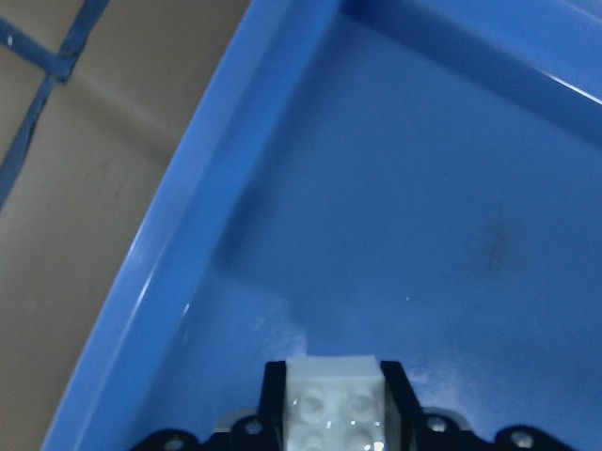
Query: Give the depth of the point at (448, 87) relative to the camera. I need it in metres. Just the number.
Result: 0.187
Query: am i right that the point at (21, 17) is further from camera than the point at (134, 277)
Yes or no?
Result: yes
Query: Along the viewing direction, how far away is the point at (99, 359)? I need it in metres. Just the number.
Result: 0.181
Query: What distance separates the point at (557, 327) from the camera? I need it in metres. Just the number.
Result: 0.187
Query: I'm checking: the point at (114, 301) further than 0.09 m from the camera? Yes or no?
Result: yes
